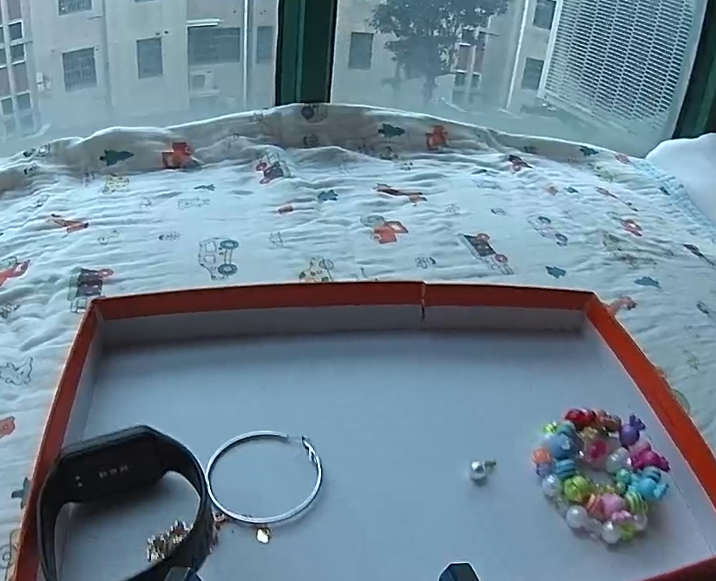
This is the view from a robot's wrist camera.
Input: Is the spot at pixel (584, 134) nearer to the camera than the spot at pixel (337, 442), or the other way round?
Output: The spot at pixel (337, 442).
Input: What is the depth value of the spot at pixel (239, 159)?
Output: 50.7 centimeters.
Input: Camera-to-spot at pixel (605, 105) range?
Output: 69.5 centimeters.
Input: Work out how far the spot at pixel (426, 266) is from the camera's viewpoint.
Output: 38.7 centimeters.
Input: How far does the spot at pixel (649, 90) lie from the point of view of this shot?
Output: 69.7 centimeters.
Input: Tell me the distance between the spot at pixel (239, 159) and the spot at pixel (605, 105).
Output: 52.8 centimeters.
